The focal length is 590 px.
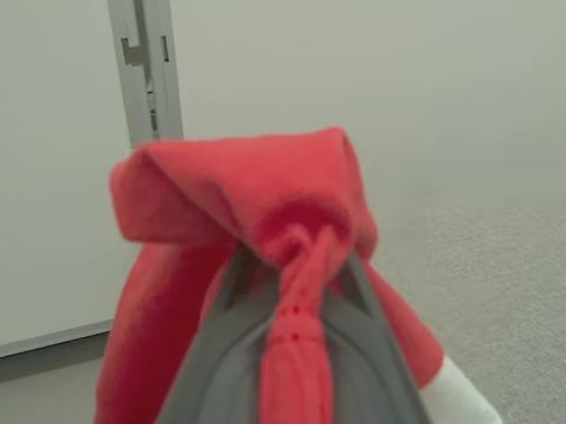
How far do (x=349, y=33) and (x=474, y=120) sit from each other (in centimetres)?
28.7

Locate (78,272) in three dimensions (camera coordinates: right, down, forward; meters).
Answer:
(-0.306, 0.090, 0.870)

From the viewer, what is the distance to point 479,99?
0.98 meters

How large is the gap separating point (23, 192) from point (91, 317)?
22.9cm

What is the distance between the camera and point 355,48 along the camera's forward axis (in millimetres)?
871

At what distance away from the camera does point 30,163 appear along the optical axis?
2.579 ft

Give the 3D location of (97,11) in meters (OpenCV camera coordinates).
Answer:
(-0.242, -0.261, 0.738)

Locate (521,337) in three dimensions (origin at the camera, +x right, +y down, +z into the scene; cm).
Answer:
(15.4, 8.1, 38.5)

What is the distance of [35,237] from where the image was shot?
32.62 inches

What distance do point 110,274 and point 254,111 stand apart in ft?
1.08

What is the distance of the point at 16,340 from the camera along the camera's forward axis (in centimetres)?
88.0

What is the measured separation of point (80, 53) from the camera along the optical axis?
75.1 centimetres

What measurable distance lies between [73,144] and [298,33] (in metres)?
0.36

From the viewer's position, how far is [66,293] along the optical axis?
0.88m

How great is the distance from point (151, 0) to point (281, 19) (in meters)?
0.18

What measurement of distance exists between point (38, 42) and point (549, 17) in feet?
2.63

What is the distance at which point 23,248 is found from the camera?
32.61 inches

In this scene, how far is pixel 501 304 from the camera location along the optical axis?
415 mm
